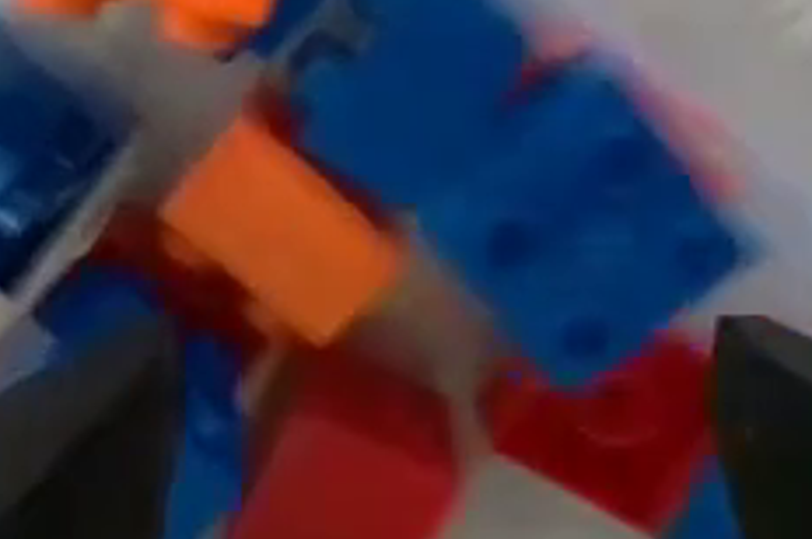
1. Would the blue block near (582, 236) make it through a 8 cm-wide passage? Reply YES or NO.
YES
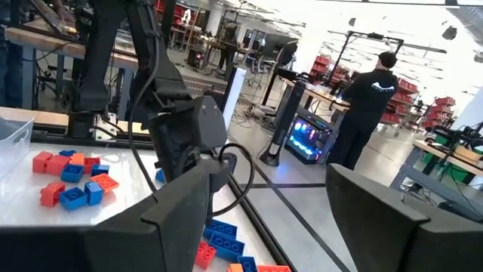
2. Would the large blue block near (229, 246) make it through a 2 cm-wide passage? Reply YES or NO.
NO
